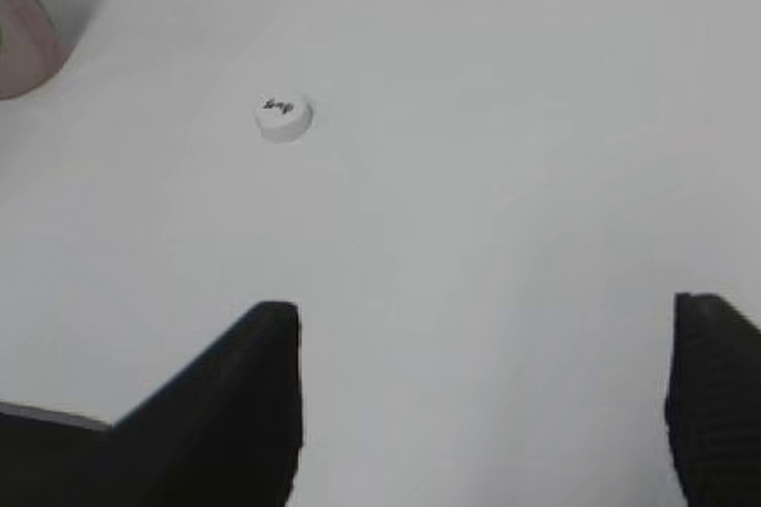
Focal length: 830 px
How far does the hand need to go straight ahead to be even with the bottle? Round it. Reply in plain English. Approximately 0.34 m.
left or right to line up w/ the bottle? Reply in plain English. Left, that's it.
